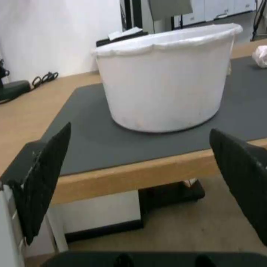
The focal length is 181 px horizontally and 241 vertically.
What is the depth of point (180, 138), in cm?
25.0
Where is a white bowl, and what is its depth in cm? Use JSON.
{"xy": [164, 75], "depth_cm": 22.0}
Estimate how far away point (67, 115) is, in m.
0.40
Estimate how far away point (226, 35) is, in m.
0.22
